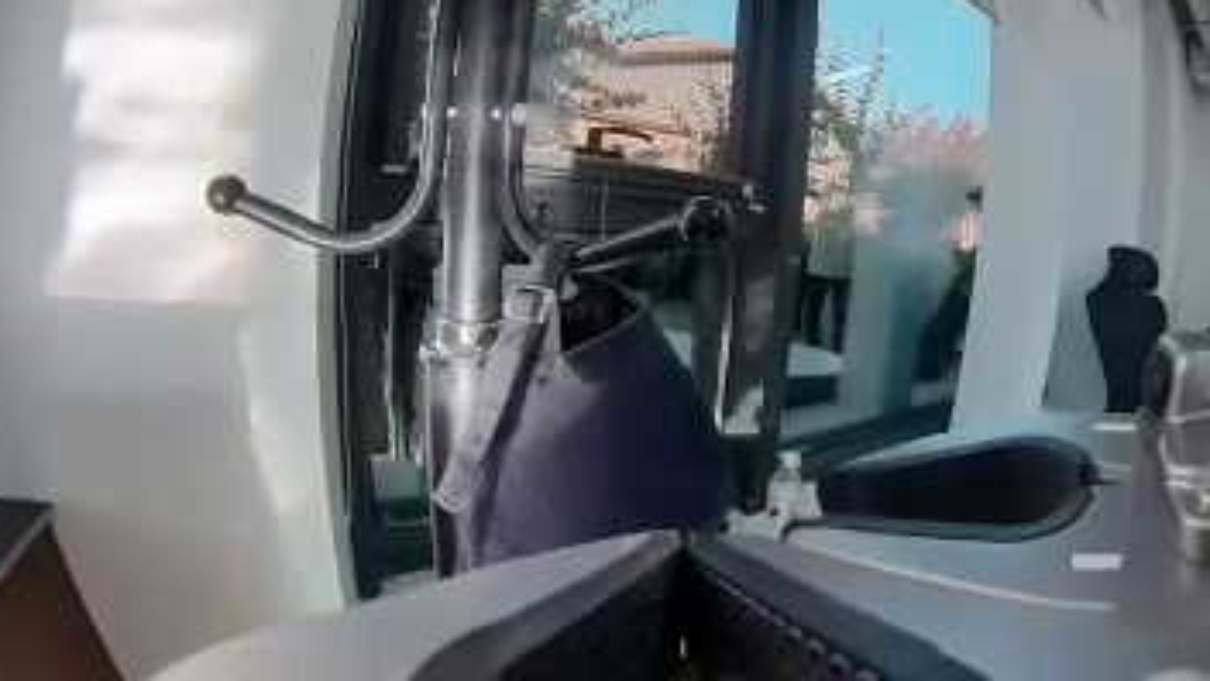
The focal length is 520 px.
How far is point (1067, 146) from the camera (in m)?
1.235
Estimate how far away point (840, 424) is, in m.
1.389
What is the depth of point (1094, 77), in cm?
176.0
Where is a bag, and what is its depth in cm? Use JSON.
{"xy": [592, 431], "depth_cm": 18.3}
